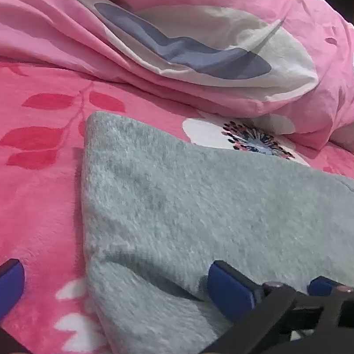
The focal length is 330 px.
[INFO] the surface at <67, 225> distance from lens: 175 mm
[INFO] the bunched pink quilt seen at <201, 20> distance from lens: 398 mm
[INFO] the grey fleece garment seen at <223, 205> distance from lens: 245 mm
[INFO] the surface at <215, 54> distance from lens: 414 mm
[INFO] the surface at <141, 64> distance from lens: 406 mm
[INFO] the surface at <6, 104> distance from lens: 270 mm
